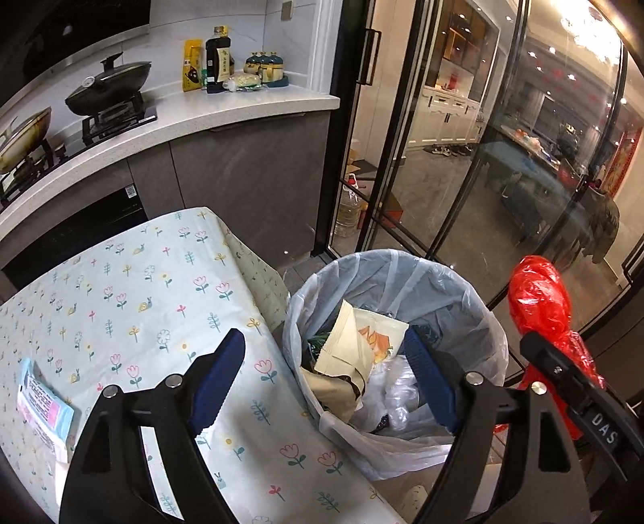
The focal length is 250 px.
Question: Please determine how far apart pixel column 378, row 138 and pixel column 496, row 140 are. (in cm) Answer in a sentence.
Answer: The distance separating pixel column 378, row 138 and pixel column 496, row 140 is roughly 49.1 centimetres.

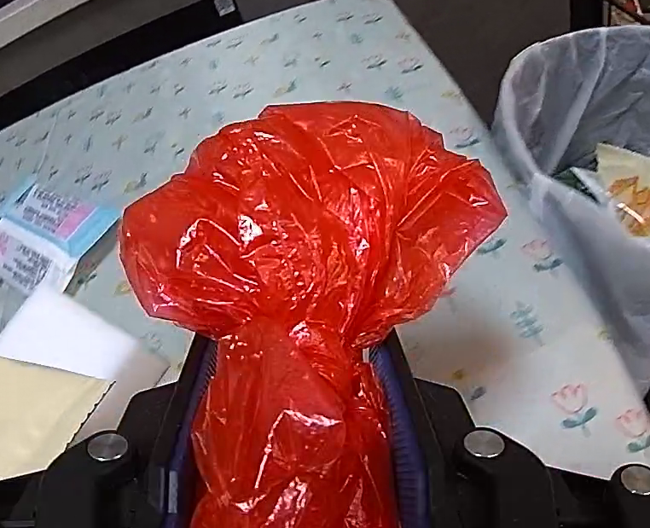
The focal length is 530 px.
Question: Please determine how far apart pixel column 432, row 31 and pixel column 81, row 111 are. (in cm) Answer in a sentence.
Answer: The distance separating pixel column 432, row 31 and pixel column 81, row 111 is roughly 64.1 centimetres.

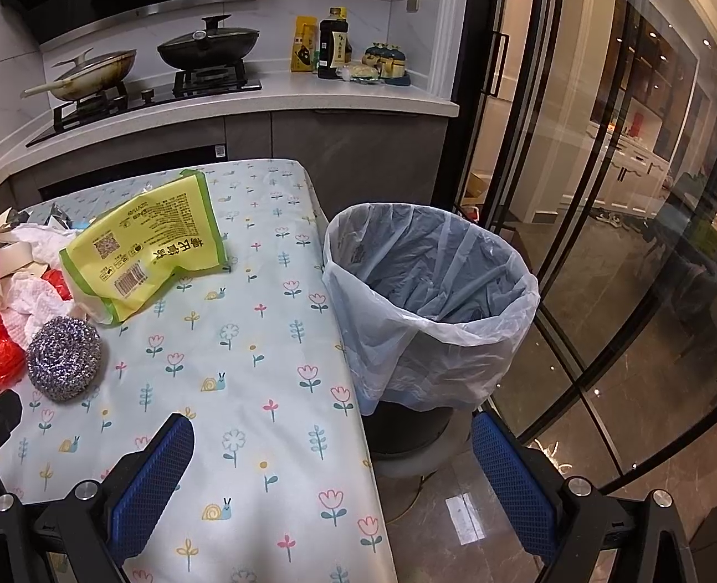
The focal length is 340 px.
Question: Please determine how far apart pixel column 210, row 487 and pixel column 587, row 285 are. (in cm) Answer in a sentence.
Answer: The distance separating pixel column 210, row 487 and pixel column 587, row 285 is roughly 74.2 centimetres.

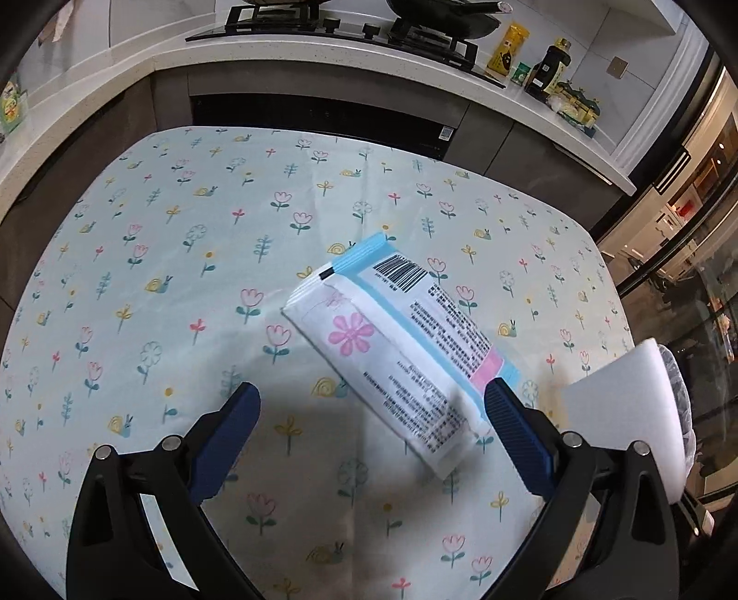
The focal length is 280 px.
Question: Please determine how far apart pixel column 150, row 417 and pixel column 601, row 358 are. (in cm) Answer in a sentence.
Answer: The distance separating pixel column 150, row 417 and pixel column 601, row 358 is roughly 36.6 centimetres.

